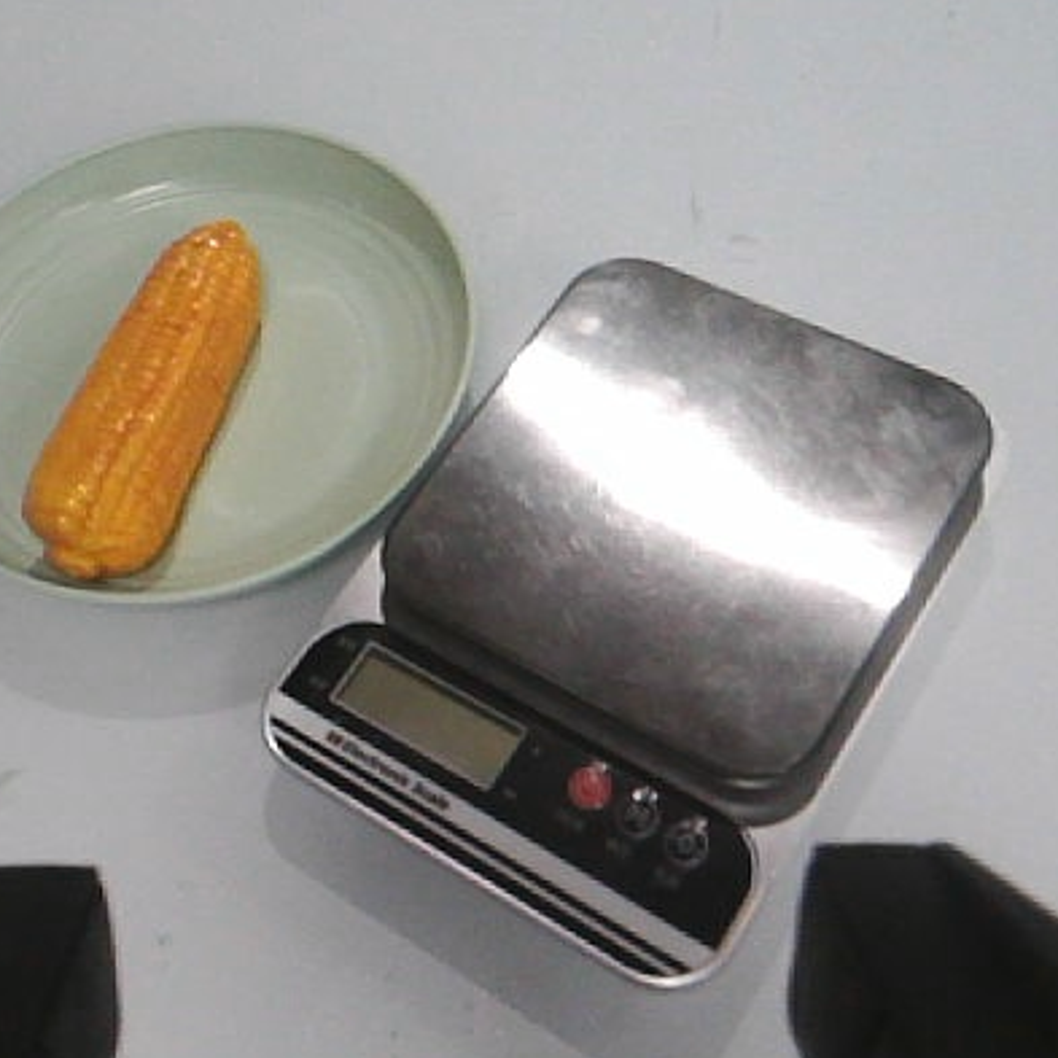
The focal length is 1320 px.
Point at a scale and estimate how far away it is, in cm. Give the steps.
Position in the image: (607, 650)
Endpoints: (467, 875), (809, 324)
Apparent span = √((809 - 467)² + (875 - 324)²) = 649 px
Actual span ≈ 19.5 cm
Depth = focal length · actual span / apparent span = 1320 · 19.5 / 649 = 39.7 cm
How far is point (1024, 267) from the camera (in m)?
0.454
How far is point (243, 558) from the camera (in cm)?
42.1
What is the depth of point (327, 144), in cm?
48.0
